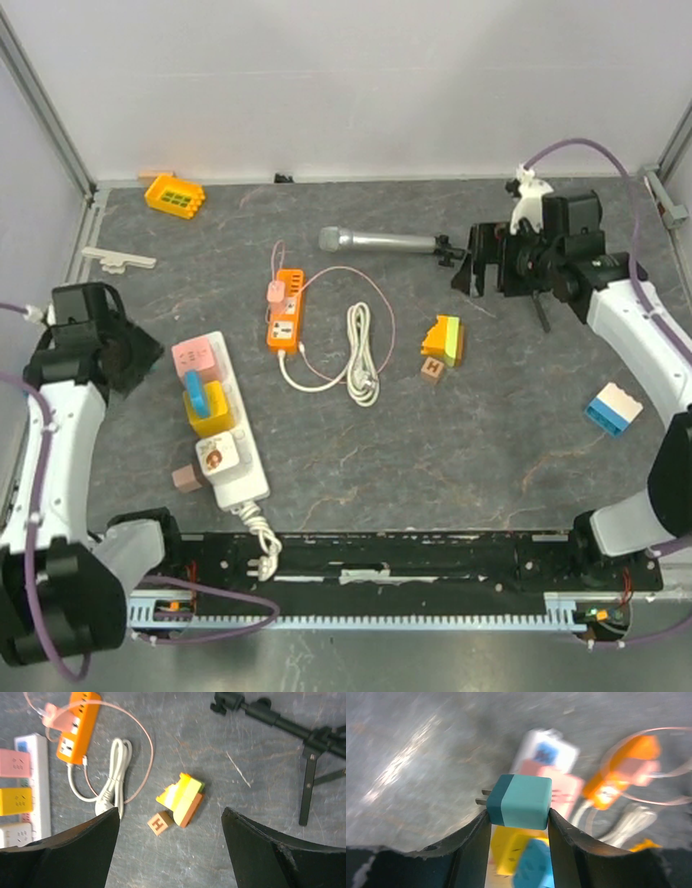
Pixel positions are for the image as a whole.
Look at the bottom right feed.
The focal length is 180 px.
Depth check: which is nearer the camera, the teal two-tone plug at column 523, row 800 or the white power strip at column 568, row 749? teal two-tone plug
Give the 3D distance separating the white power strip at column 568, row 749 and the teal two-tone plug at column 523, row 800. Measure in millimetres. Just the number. 170
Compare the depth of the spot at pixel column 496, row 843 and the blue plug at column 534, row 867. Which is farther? spot at pixel column 496, row 843
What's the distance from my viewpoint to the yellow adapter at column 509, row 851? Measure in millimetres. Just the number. 211
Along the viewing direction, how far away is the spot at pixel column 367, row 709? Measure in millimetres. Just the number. 192
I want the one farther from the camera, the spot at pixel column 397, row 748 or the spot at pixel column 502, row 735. spot at pixel column 502, row 735
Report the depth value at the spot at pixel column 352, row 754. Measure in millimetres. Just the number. 199
